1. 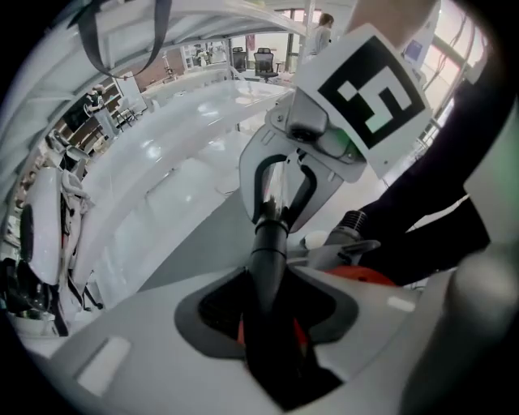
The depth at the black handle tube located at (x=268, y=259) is 0.098 m.
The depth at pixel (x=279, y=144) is 0.099 m.
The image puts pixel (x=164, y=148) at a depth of 0.304 m.
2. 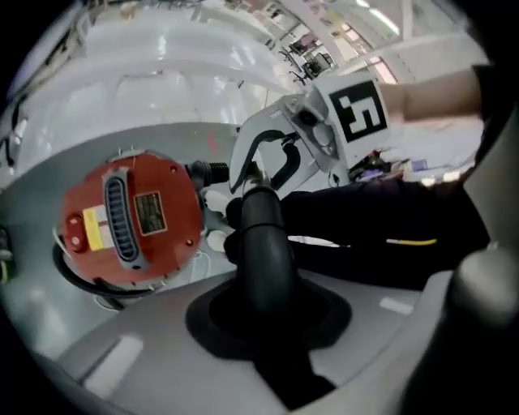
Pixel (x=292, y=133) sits 0.126 m from the camera.
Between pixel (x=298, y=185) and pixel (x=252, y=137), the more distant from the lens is pixel (x=298, y=185).
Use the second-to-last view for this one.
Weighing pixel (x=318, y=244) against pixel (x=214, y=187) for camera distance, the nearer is pixel (x=318, y=244).
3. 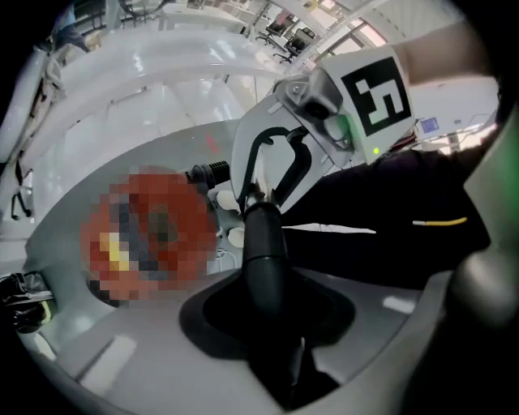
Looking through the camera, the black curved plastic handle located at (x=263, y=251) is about 0.092 m away.
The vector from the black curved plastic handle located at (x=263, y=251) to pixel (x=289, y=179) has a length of 0.087 m.
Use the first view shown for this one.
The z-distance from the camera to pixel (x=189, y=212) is 0.697 m.
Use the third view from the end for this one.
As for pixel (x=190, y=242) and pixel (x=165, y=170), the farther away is pixel (x=190, y=242).
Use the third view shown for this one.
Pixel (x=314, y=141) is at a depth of 0.104 m.
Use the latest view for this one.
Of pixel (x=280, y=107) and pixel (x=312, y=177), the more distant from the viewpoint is pixel (x=312, y=177).
